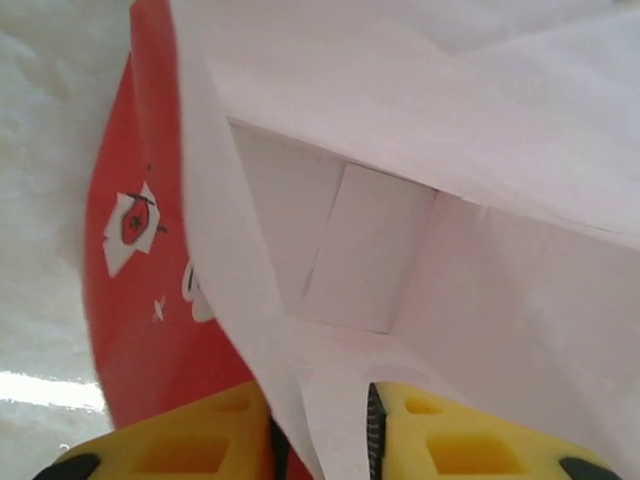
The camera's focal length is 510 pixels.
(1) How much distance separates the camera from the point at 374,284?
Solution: 345 mm
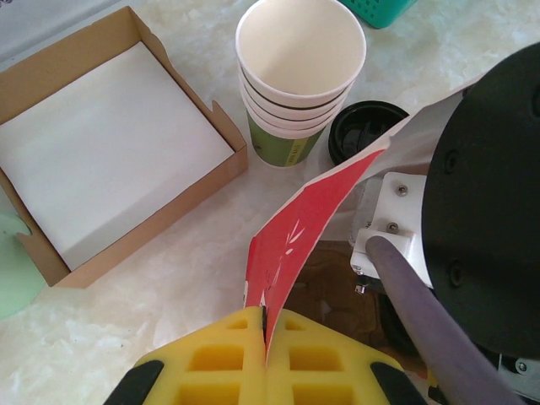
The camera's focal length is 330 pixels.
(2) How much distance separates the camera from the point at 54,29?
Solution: 418 mm
